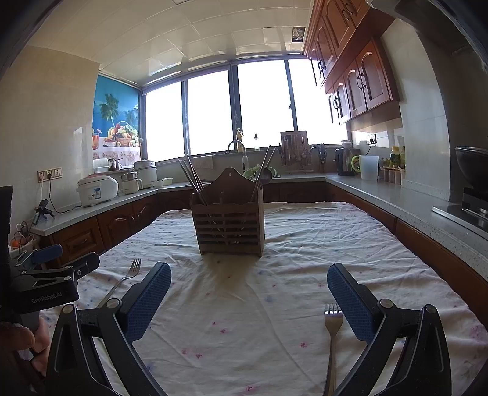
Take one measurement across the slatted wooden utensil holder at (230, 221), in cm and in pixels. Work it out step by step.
Actual size ≈ 18.9 cm
Edge pixels: (226, 168), (228, 253)
Apparent size = sqrt((228 - 226)^2 + (253 - 168)^2) = 85 px
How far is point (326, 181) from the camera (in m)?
1.290
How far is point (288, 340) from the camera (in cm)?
17.1
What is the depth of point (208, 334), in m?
0.188
